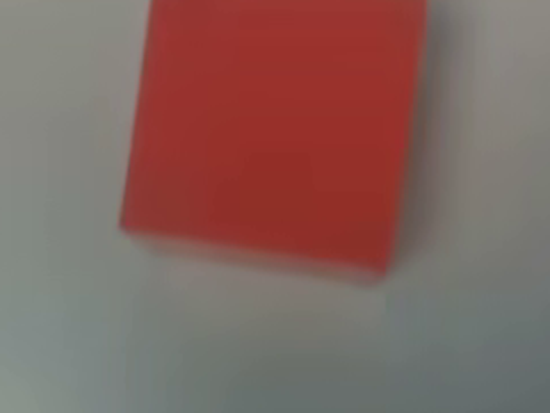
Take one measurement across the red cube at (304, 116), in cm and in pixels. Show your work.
Real span ≈ 3.8 cm
Edges: (138, 93), (411, 132)
Span in the image = √((411 − 138)² + (132 − 93)²) = 276 px
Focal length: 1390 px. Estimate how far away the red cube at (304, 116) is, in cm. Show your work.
Depth = focal length × real span / span in the image = 1390 × 3.8 / 276 = 19.1 cm
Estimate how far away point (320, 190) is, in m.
0.193
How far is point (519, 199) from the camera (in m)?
0.231
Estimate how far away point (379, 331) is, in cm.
23.2
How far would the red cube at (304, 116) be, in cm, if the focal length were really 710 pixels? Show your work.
Depth = focal length × real span / span in the image = 710 × 3.8 / 276 = 9.8 cm
